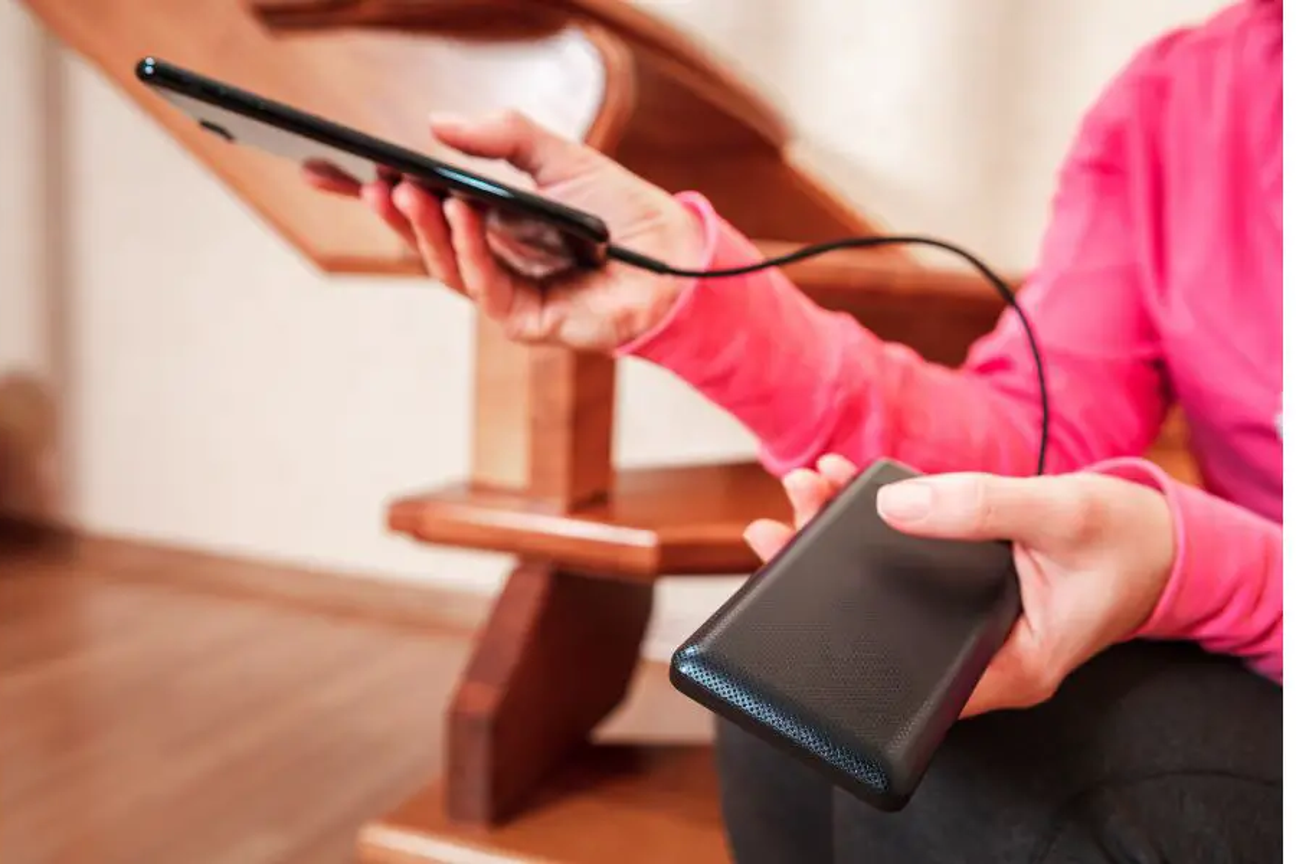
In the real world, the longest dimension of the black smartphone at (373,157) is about one hundred forty-eight millimetres.
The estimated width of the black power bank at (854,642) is sixty-nine millimetres.
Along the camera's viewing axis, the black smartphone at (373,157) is four hundred forty-three millimetres out.
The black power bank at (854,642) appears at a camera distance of four hundred five millimetres.
